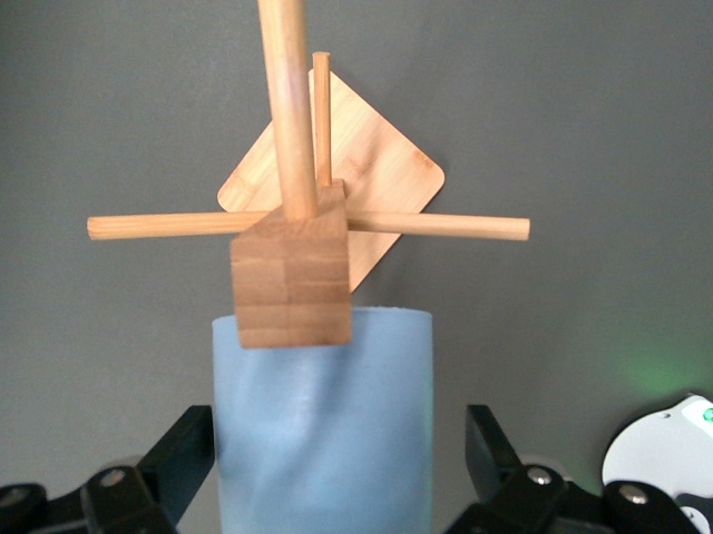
Is the point at (235, 53) further away from the camera than the cup located at (324, 423)? Yes.
The point at (642, 144) vs the point at (139, 485): is the first one nearer the camera? No.
Say whether the point at (115, 485) is located less than 9.2 in from the camera that shot this. Yes.
What's the range from the camera to the point at (474, 51)? Use a full sentence. The camera depth at the point at (474, 51) is 15.9 in.
